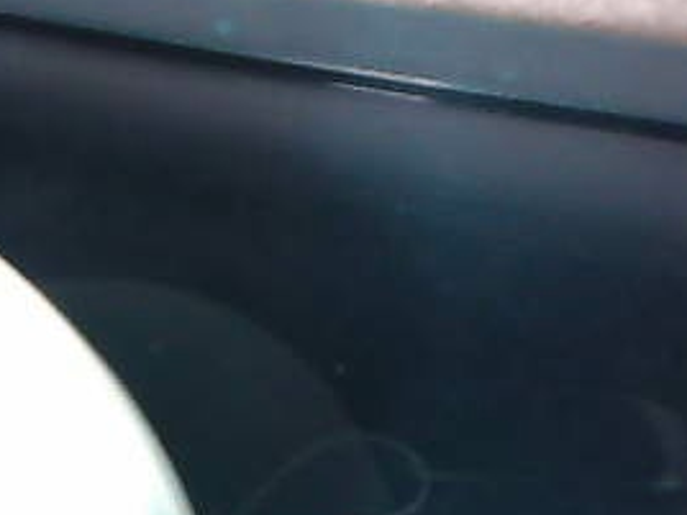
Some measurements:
quick q: the surface at (311, 354) under 33 centimetres from the cam?
Yes
Quick check: how far is the surface at (642, 96) from the surface at (19, 290)? Roughly is fine. Spell it out.
Nine centimetres
I want the one farther from the camera, the surface at (403, 301) or the surface at (19, 290).
The surface at (403, 301)
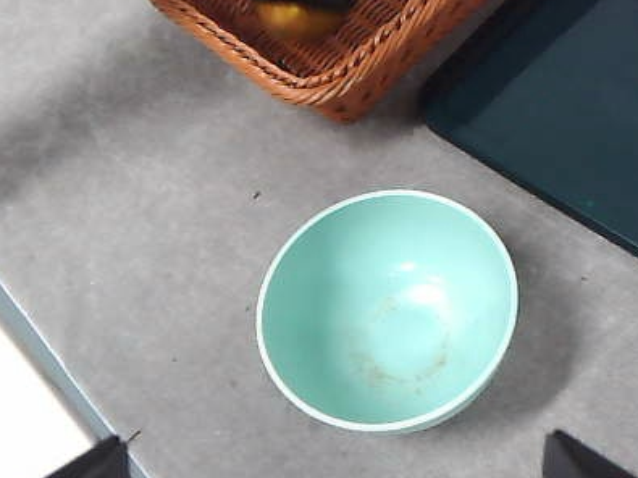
quick q: the surface at (178, 467) under 70 centimetres from the cam?
Yes
Quick check: how far is the surface at (178, 467) from the surface at (619, 346)? Roughly is fine. Spell it out.
Twenty-three centimetres
I want the one farther from the camera, the basket at pixel (372, 42) or the desk at pixel (131, 139).
The desk
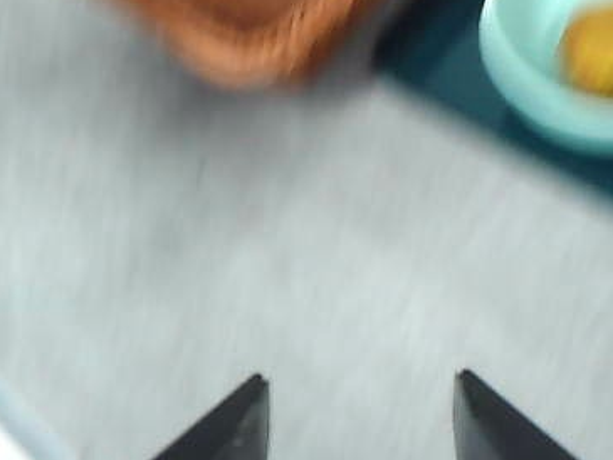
quick q: the surface at (511, 24) under 20 centimetres from the cam?
No
Quick check: how far is the surface at (220, 297) from the surface at (534, 271)? Roughly is fine. Spell it out.
Fifteen centimetres
